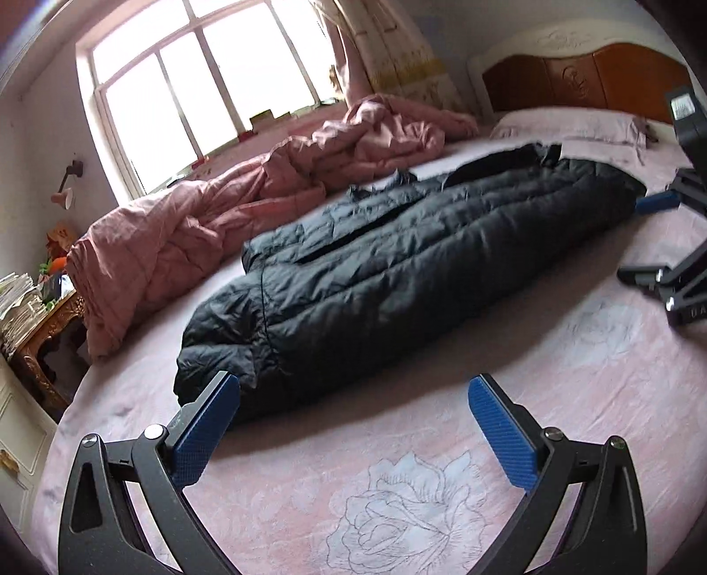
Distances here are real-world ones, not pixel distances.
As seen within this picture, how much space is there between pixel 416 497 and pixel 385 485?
0.054ft

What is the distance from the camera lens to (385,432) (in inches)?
4.96

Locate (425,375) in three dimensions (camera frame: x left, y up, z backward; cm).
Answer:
(-4.3, -4.6, -14.7)

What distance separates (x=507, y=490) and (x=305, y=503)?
9.4cm

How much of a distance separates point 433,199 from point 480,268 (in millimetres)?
105

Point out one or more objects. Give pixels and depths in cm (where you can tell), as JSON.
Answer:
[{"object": "crumpled pink quilt", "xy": [247, 195], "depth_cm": 66.6}, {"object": "pink bed sheet", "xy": [397, 496], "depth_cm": 9.5}, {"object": "pillow", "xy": [570, 128]}, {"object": "cluttered wooden side table", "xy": [39, 327]}, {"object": "window", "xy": [194, 84]}, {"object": "orange wooden headboard", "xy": [587, 80]}]

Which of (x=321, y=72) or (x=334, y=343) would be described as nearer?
(x=334, y=343)

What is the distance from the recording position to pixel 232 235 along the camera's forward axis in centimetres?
59.6

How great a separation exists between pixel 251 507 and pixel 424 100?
155.2cm

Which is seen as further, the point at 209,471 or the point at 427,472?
the point at 209,471

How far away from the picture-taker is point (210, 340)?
0.190 meters

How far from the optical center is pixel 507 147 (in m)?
0.624

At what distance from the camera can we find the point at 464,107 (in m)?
1.077

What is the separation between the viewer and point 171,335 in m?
0.363

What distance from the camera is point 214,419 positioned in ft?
0.271

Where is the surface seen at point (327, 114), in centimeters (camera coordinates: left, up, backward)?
(11.4, 90.3, -114.2)

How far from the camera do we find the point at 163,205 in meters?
0.485

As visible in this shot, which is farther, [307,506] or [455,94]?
[455,94]
